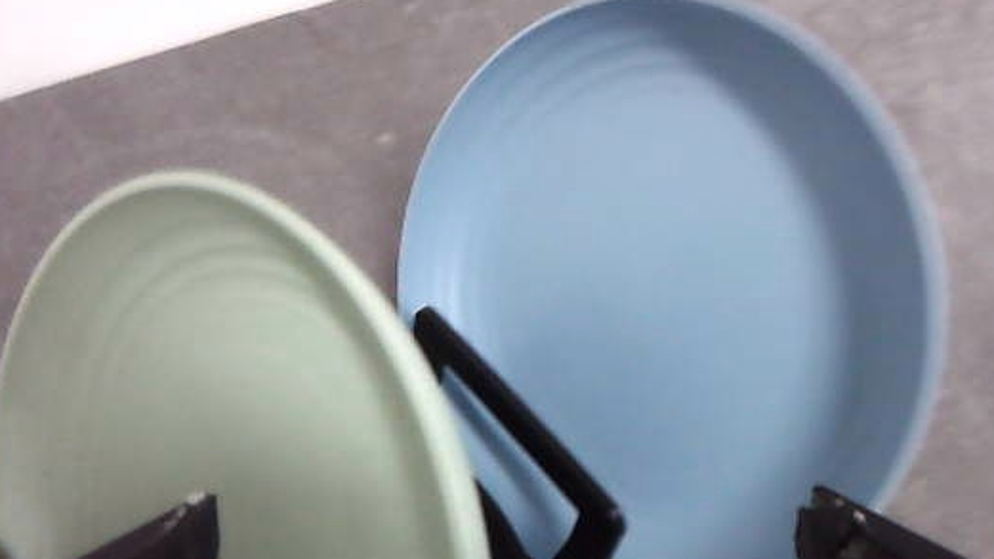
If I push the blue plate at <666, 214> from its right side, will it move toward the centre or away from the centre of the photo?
Toward the centre
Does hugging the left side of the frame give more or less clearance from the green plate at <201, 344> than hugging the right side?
Less
